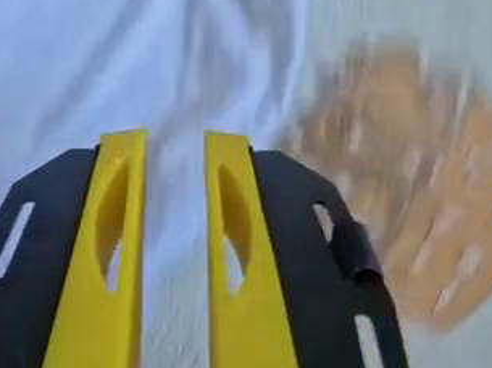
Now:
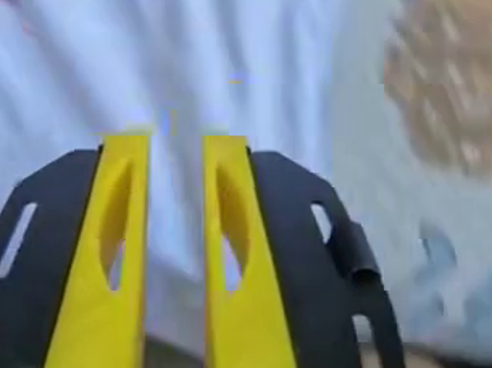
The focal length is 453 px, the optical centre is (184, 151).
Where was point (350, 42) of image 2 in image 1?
[243, 109]
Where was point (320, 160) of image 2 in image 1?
[163, 218]
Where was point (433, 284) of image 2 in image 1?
out of view
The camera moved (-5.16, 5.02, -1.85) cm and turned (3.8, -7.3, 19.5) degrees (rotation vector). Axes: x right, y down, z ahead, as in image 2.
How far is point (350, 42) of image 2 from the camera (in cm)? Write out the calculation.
Match in image 1: (243, 109)
Lens distortion: too large to triangulate
Depth by eye ≈ 30.0 cm
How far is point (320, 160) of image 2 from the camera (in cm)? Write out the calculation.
Match in image 1: (163, 218)
Lens distortion: small
With the camera's turn undone = (163, 218) rotated by (-3.8, 7.3, -19.5) degrees = (249, 242)
Disparity in y = 242 − 160 = 82 px
Pixels from centre = 242 − 151 = 91 px
Depth = (focal length × move down − pixels from centre × move ahead) ÷ disparity = (453 × 5.02 − 91 × (-1.85)) ÷ 82 = (2274.06 − (-168.35)) ÷ 82 = 2442.41 ÷ 82 = 29.8 cm
